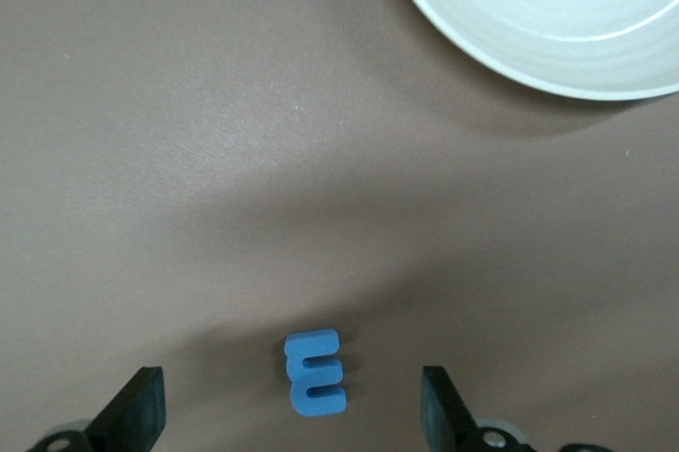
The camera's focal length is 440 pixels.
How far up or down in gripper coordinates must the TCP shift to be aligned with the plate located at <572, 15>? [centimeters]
up 14.8
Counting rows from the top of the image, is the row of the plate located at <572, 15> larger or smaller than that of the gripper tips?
smaller
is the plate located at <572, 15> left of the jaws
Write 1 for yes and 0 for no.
0
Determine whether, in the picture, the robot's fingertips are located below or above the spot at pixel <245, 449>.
above
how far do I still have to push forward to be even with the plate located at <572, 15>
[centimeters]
4.6
